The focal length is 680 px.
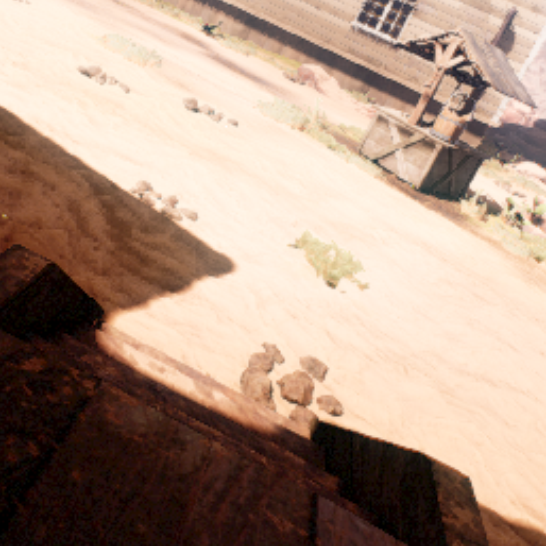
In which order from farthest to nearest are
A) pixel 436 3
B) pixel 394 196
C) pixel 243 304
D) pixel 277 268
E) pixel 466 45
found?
pixel 436 3 > pixel 466 45 > pixel 394 196 > pixel 277 268 > pixel 243 304

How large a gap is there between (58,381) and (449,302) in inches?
198

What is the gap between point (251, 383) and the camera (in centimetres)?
324

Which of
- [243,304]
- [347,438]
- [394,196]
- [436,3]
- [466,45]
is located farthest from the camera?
[436,3]

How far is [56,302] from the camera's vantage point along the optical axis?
6.65ft

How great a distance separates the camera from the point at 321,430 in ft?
9.62

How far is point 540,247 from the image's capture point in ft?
33.1

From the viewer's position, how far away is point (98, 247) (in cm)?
384

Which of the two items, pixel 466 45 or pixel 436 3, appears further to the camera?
pixel 436 3

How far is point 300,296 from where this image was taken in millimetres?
4572

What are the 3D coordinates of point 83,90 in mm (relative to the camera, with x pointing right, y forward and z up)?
(-1938, 6595, 1864)

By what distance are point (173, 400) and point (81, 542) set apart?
130 centimetres

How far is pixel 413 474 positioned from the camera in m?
1.84

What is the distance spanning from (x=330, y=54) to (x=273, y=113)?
1061cm

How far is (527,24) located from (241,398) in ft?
58.7

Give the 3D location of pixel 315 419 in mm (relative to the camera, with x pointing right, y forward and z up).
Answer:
(166, 3120, -602)

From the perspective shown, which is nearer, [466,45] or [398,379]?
[398,379]

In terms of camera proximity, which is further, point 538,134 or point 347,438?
point 538,134

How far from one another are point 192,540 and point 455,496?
32.4 inches

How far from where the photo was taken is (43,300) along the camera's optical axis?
1.85m

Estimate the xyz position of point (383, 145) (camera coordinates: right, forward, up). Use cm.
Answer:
(170, 1067, 203)

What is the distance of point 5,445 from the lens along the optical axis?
3.40 ft

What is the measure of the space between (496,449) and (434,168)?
22.9 ft
